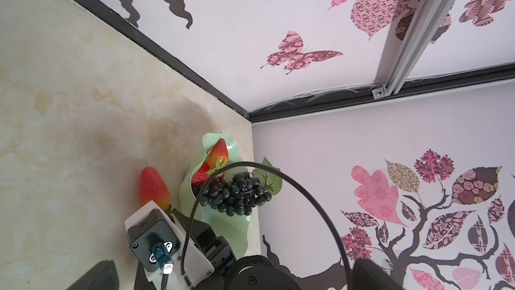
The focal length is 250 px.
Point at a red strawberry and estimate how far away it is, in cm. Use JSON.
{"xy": [153, 188], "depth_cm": 32.0}
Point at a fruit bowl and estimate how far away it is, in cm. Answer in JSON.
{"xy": [229, 226], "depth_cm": 49.3}
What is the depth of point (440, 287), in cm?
62.4
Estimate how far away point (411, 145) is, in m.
0.698
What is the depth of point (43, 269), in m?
0.215
